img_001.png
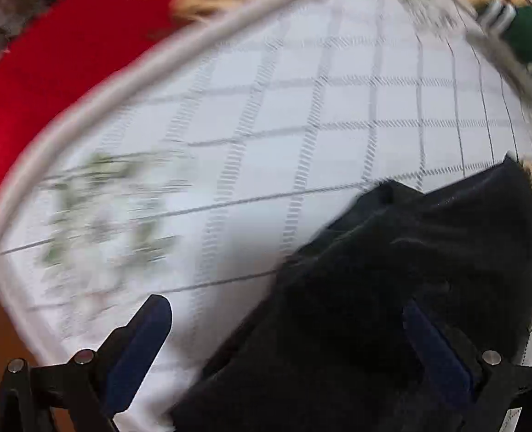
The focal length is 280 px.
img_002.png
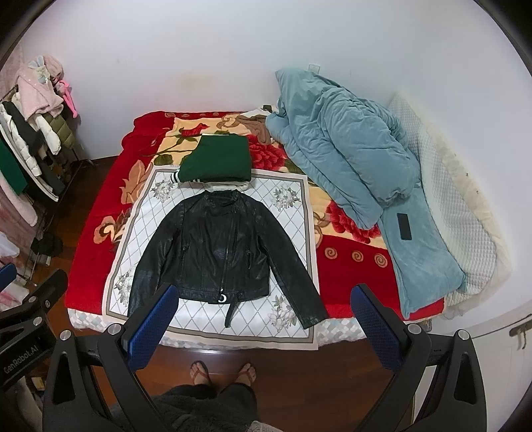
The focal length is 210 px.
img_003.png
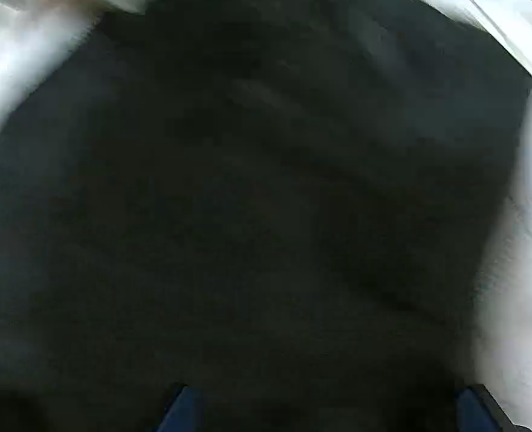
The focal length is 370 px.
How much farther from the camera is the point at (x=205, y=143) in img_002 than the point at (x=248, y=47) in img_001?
705 mm

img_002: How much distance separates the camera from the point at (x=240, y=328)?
About 659 mm

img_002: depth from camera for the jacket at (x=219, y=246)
About 802 mm

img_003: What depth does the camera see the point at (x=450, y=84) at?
About 119 mm

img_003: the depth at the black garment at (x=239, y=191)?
About 125 mm

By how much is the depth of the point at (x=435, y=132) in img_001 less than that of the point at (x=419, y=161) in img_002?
791 mm

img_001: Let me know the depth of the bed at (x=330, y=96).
About 245 mm

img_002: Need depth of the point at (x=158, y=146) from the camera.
About 1116 mm

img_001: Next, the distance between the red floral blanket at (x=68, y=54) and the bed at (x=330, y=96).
About 293 mm

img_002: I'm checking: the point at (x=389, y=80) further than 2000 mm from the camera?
No

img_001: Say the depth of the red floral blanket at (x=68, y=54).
About 218 mm

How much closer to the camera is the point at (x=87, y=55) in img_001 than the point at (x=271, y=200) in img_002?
745 mm

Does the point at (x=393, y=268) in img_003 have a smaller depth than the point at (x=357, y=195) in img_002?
Yes

